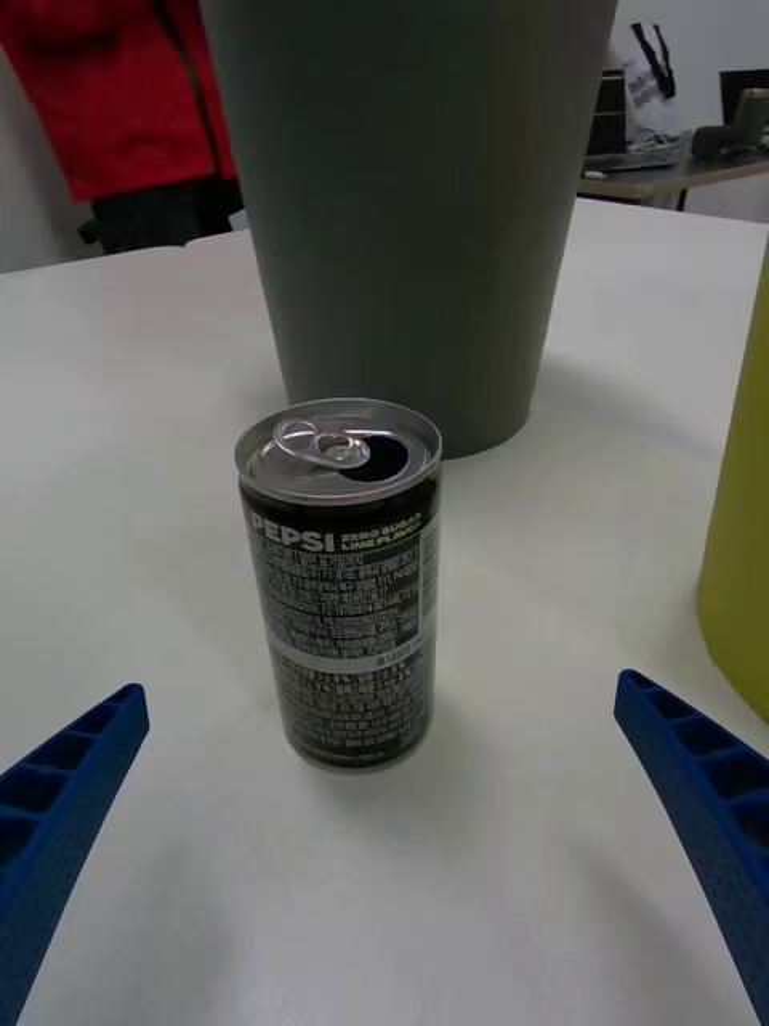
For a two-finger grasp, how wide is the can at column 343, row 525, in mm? 47 mm
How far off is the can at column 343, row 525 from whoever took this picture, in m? 0.143 m
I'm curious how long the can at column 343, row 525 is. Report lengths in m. 0.111 m
